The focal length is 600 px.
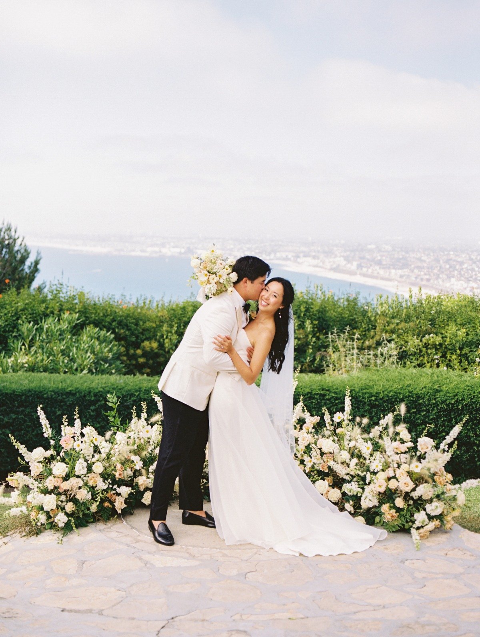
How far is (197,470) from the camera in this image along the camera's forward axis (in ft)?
13.7

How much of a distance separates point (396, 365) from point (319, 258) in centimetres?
1259

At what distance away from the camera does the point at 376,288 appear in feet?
40.9

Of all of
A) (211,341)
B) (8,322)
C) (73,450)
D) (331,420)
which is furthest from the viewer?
(8,322)

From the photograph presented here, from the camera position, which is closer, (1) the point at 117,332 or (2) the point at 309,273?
(1) the point at 117,332

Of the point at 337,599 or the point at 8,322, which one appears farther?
the point at 8,322

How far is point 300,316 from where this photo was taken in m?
8.59

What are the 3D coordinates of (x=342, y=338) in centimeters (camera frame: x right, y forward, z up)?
(146, 852, -28)

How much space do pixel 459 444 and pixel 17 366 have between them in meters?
4.65

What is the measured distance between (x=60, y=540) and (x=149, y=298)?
18.6 feet

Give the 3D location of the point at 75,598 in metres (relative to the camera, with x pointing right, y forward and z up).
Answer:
(-0.87, 3.17, -1.49)

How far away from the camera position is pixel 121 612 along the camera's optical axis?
9.87ft

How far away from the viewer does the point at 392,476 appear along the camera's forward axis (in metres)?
4.23

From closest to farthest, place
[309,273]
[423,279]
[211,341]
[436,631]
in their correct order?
[436,631] < [211,341] < [309,273] < [423,279]

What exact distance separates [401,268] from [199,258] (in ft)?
53.2

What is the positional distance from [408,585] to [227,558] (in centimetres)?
107

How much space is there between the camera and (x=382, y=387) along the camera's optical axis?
18.6ft

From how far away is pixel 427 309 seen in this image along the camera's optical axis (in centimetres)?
909

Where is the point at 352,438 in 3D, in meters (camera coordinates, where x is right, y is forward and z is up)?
(0.88, 4.69, -0.94)

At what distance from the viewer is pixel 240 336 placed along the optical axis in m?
3.97

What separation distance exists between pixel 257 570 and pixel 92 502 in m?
1.40

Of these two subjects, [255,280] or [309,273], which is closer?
[255,280]

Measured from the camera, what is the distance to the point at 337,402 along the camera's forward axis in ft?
18.4
